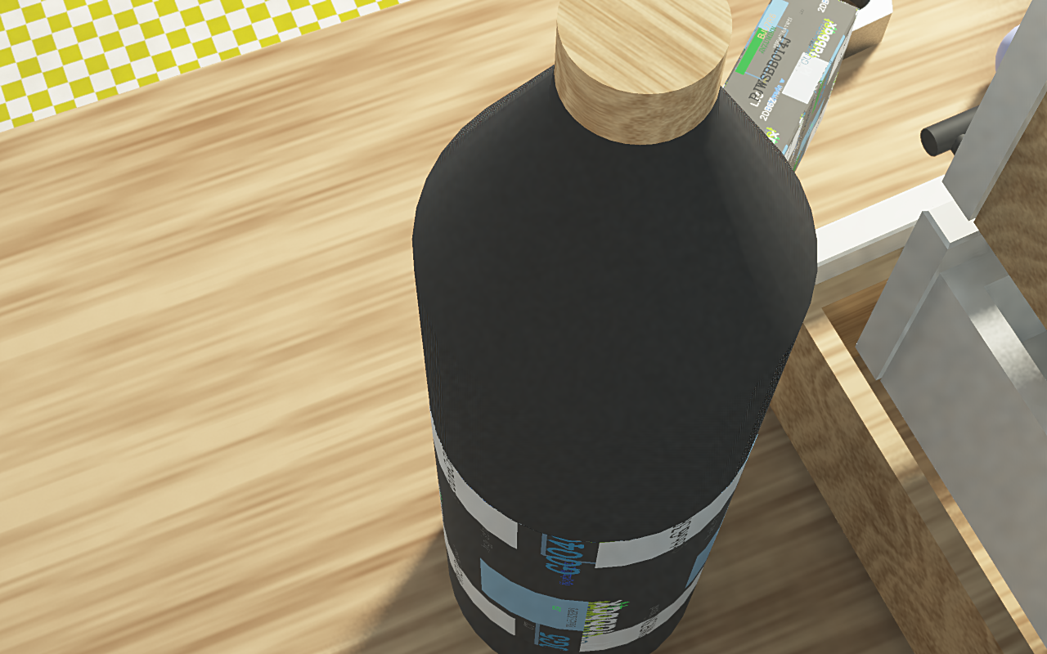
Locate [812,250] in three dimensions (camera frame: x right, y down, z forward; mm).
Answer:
(62, -16, 331)

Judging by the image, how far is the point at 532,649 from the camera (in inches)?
19.64

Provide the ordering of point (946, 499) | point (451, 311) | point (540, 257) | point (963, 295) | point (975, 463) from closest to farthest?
point (540, 257)
point (451, 311)
point (963, 295)
point (975, 463)
point (946, 499)

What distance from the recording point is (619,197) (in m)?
0.28

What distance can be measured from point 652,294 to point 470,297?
0.04 metres

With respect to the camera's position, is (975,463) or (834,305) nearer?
(975,463)

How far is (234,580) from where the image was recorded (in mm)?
540

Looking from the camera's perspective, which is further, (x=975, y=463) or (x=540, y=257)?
(x=975, y=463)

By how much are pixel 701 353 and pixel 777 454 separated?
10.35 inches

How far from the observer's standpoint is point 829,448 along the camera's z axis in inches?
20.41

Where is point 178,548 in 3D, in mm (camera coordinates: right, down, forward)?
(-122, 78, 545)

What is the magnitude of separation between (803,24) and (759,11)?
0.316 ft

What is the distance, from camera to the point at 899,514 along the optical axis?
1.588 feet

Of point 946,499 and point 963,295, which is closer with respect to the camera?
point 963,295

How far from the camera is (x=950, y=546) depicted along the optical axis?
464mm

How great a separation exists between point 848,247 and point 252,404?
224mm

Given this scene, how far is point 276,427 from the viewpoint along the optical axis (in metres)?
0.56

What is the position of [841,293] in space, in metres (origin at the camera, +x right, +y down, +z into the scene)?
(0.103, -0.011, 0.500)

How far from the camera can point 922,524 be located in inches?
18.50

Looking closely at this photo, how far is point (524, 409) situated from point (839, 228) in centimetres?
20.7

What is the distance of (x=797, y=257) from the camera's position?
0.32 metres

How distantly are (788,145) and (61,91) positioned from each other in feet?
3.60

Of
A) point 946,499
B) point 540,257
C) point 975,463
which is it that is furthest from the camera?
point 946,499
